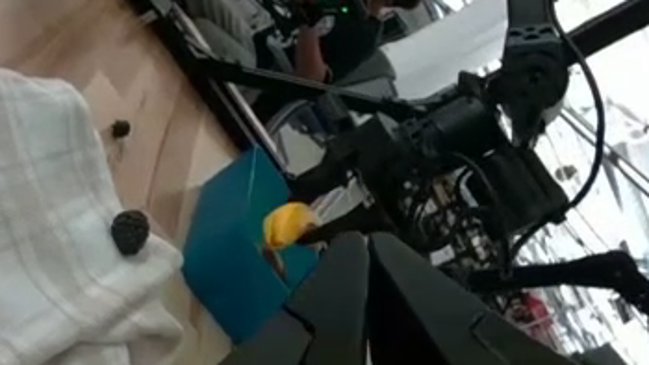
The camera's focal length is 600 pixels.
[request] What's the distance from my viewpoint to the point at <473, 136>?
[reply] 22.6 inches
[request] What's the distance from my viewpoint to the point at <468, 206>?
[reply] 21.6 inches
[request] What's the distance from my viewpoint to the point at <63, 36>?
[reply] 19.7 inches
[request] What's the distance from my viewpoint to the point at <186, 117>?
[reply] 27.0 inches
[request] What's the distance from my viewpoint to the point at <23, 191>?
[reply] 12.0 inches
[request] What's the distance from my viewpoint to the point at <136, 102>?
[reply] 22.6 inches
